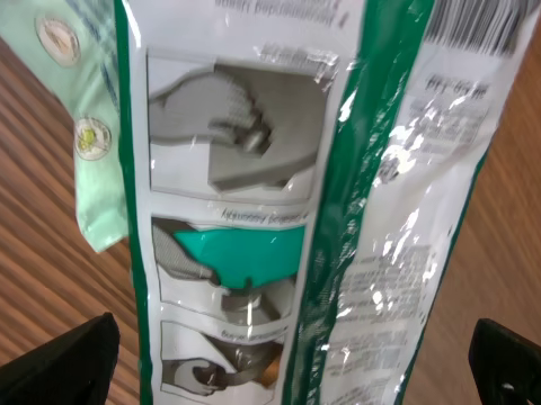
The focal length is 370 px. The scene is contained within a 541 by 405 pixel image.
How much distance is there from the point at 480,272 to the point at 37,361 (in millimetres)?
192

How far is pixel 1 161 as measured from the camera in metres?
0.145

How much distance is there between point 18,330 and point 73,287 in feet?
0.099

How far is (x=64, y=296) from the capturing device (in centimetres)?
16.1

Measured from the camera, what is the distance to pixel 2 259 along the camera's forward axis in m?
0.154

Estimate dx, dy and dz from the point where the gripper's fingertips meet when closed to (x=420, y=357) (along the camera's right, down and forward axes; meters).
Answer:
(0.076, 0.050, 0.099)

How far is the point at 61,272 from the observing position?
159mm

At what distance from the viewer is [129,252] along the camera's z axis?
16.0 centimetres

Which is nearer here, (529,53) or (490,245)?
(529,53)

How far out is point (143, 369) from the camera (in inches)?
6.73

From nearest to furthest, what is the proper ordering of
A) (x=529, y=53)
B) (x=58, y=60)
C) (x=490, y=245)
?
(x=58, y=60) < (x=529, y=53) < (x=490, y=245)

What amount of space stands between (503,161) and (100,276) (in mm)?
193

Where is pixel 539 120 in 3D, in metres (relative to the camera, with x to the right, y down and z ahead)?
(0.130, -0.040, 0.167)

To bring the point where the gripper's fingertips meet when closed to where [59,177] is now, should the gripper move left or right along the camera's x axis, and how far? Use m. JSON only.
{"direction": "left", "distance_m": 0.089}

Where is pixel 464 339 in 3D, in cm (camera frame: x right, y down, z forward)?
(10.8, 7.6, 19.5)

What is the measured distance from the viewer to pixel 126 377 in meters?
0.175

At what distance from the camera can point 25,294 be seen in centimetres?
15.9

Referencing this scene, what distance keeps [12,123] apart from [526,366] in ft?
0.576

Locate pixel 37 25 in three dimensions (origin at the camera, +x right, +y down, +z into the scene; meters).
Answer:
(-0.081, -0.062, 0.132)

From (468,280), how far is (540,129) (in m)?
0.083

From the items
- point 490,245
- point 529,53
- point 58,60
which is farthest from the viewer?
point 490,245

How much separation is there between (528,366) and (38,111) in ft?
0.556

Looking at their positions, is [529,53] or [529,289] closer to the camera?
[529,53]

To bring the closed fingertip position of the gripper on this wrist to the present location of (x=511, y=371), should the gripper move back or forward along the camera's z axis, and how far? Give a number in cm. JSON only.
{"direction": "back", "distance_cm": 2.0}

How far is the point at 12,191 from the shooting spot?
148mm

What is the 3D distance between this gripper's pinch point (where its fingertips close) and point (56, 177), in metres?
0.114

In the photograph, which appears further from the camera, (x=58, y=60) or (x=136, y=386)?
(x=136, y=386)
